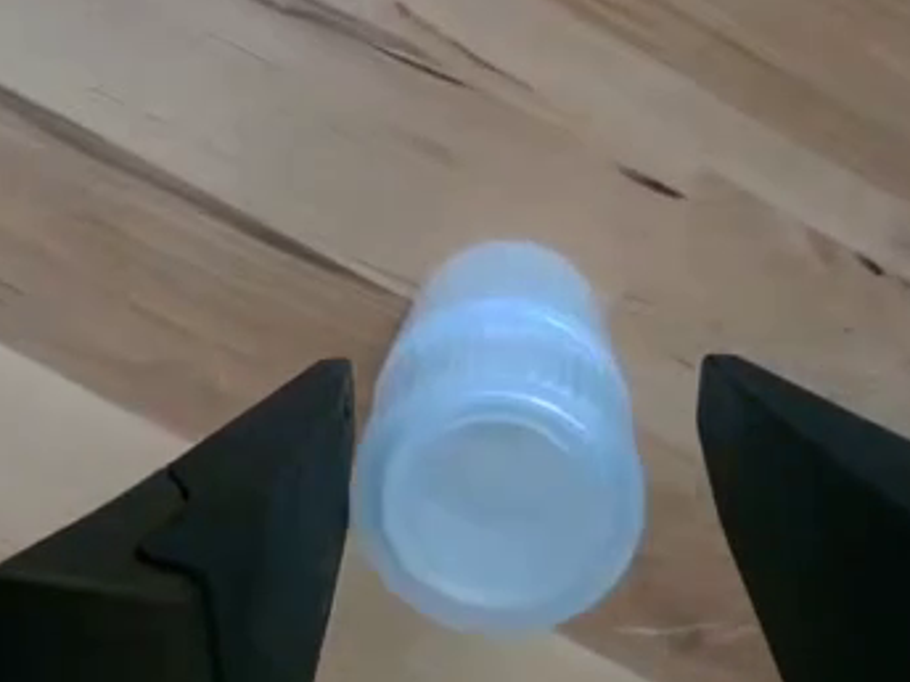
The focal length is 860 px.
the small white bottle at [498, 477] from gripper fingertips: 22 millimeters
